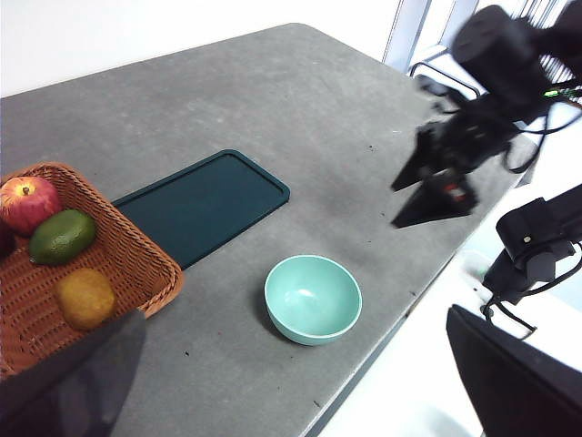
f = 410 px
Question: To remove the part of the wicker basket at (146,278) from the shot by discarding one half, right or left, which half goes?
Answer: Left

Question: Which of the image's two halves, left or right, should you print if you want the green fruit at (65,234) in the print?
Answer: Left

